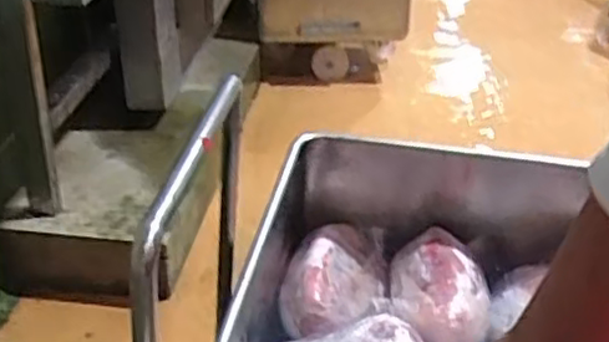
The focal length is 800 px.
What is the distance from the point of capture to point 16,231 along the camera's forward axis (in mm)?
2049

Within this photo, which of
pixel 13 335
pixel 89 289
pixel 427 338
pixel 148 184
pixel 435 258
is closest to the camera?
pixel 427 338

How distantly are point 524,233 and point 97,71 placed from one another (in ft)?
4.536

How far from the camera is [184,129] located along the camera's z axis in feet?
8.210

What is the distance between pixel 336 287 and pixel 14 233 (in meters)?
1.033

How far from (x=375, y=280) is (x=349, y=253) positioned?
8.1 cm

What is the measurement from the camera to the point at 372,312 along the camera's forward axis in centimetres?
138.4

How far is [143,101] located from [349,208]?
1.208m

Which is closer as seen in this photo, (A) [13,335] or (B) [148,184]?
(A) [13,335]

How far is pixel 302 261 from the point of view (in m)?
1.491

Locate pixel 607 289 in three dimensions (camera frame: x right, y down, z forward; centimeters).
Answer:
(19.9, 7.8, 52.9)

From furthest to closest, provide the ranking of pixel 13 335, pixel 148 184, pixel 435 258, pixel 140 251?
1. pixel 148 184
2. pixel 13 335
3. pixel 435 258
4. pixel 140 251

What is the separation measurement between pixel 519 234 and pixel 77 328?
1.130 metres

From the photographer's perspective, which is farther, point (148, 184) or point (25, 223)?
point (148, 184)

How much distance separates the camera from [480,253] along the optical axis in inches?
61.53

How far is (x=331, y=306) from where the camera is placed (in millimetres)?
1377

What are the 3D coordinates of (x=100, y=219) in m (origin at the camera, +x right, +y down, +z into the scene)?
(-0.541, 0.129, 2.091)

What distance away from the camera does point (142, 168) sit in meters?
2.491

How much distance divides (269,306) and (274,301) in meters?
0.024

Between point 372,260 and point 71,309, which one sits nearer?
point 372,260

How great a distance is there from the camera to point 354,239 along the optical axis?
5.047 feet

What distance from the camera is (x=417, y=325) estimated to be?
52.53 inches

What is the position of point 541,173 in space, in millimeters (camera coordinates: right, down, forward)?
(428, 5, 1458)
